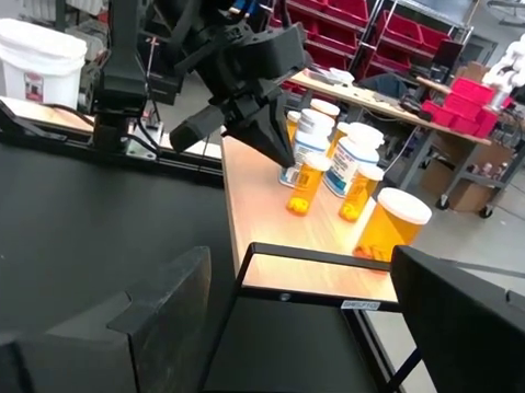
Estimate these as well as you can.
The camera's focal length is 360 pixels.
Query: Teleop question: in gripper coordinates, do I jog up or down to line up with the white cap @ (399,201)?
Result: down
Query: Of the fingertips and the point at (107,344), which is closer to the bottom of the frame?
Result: the point at (107,344)
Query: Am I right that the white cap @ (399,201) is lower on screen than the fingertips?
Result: no
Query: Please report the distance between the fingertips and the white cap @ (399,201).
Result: 222 millimeters
